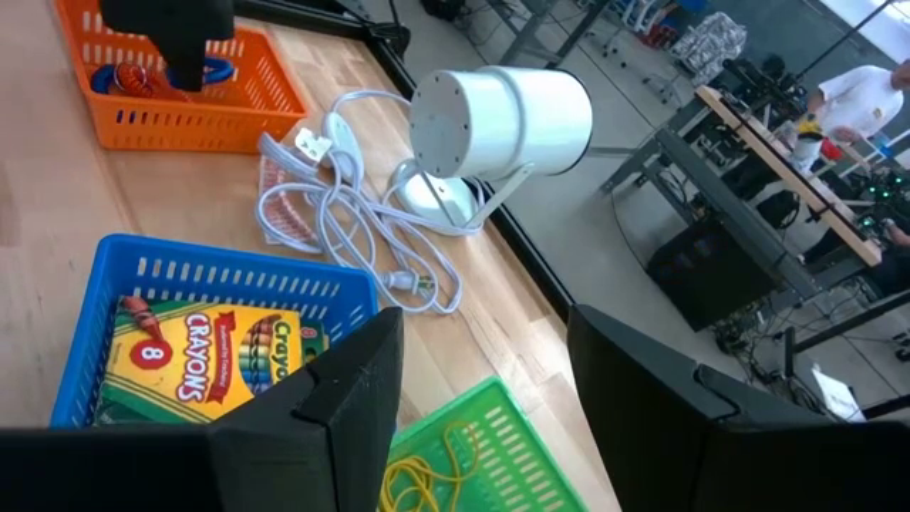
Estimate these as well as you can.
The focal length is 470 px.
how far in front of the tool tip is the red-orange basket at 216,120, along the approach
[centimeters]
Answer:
I'd say 25.7cm.
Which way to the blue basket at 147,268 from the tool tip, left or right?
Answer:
Left, I think.
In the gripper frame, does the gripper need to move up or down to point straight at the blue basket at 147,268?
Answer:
It's down.
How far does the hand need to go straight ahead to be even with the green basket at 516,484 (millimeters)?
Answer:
Estimated 148mm.
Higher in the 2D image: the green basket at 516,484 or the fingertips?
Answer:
In the 2D image, the fingertips appear higher than the green basket at 516,484.
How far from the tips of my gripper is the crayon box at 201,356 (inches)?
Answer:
8.0in.
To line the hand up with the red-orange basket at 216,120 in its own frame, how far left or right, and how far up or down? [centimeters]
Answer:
Shift 18.6cm left and 2.8cm up.
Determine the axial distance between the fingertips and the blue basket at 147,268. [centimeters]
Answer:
Close to 13.7cm.
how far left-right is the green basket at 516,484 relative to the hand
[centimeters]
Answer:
About 3.2cm right, I think.
